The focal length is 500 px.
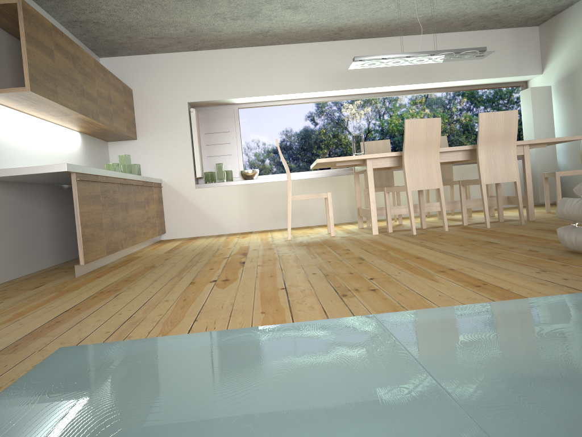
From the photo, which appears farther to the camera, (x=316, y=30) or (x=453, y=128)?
(x=453, y=128)

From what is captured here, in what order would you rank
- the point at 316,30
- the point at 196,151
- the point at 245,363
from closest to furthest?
the point at 245,363 → the point at 316,30 → the point at 196,151

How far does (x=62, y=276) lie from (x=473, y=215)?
450 centimetres

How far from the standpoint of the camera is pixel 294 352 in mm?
1467

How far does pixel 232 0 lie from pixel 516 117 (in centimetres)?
295

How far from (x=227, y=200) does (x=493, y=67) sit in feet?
13.3

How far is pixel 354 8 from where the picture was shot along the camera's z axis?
221 inches

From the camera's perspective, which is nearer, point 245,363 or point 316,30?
point 245,363

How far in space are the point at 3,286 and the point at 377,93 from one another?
5.39 metres

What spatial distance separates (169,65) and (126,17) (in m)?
1.39

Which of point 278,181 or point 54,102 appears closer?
point 54,102

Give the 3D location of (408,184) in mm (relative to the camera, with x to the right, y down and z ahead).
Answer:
(1044, -171, 4482)

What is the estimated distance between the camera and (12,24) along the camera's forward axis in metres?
3.93

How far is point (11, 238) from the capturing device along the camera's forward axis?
3862 millimetres

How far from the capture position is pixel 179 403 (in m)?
1.17

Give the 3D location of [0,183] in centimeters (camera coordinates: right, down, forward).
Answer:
(-218, -15, 377)

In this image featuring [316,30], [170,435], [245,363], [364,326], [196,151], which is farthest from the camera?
[196,151]

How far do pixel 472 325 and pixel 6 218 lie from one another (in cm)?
354

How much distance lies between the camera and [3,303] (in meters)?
2.78

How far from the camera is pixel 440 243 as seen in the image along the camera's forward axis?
3662 mm

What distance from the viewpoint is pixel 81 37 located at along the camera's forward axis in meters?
5.75

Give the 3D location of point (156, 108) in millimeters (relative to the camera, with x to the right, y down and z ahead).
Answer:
(-1774, -1244, 6648)

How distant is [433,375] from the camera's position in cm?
120
